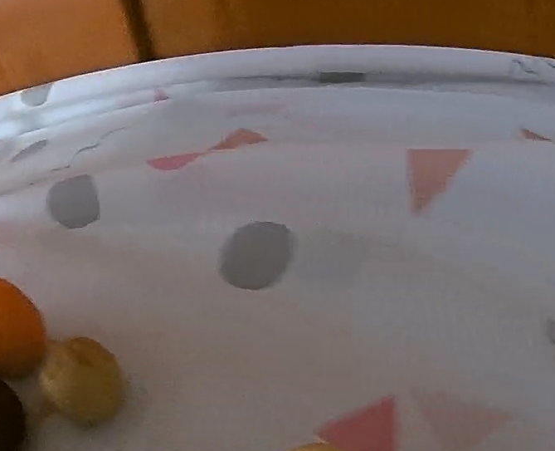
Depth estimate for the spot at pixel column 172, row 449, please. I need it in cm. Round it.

13 cm or so.

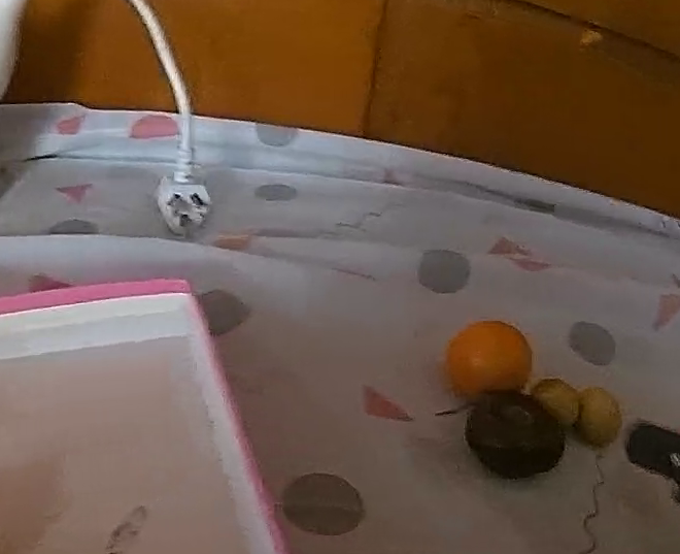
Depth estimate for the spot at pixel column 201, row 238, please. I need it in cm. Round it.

37 cm or so.

